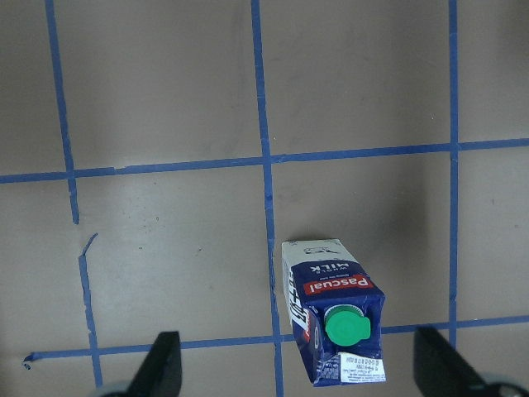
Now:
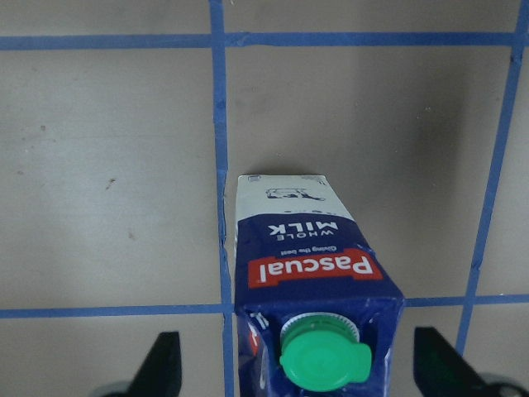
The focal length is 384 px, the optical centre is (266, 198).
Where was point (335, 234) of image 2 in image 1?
[347, 268]
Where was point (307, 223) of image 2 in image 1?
[332, 264]
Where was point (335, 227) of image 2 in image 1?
[347, 265]
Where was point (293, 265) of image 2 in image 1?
[327, 284]
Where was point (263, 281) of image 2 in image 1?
[312, 291]
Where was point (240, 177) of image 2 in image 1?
[283, 243]
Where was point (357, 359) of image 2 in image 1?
[363, 325]
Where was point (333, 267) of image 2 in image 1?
[348, 283]
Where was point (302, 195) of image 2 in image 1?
[326, 251]
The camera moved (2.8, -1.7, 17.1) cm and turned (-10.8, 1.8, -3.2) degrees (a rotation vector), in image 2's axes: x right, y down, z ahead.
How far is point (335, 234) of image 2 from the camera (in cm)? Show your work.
Same point in image 1: (347, 268)
Lens distortion: small
With the camera's turn undone = (347, 268) rotated by (10.8, -1.8, 3.2) degrees = (331, 199)
Shift in y = 199 - 234 = -35 px
Pixels from centre = 199 - 198 = 1 px
Depth = (focal length * move down - pixels from centre * move ahead) / shift = (384 * (-1.7) - 1 * 17.1) / (-35) = (-652.8 - 17.1) / (-35) = -669.9 / (-35) = 19.1 cm
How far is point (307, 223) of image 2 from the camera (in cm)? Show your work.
Same point in image 1: (332, 264)
Lens distortion: small
With the camera's turn undone = (332, 264) rotated by (10.8, -1.8, 3.2) degrees = (317, 194)
Shift in y = 194 - 223 = -29 px
Pixels from centre = 194 - 198 = -4 px
Depth = (focal length * move down - pixels from centre * move ahead) / shift = (384 * (-1.7) - (-4) * 17.1) / (-29) = (-652.8 - (-68.4)) / (-29) = -584.4 / (-29) = 20.2 cm
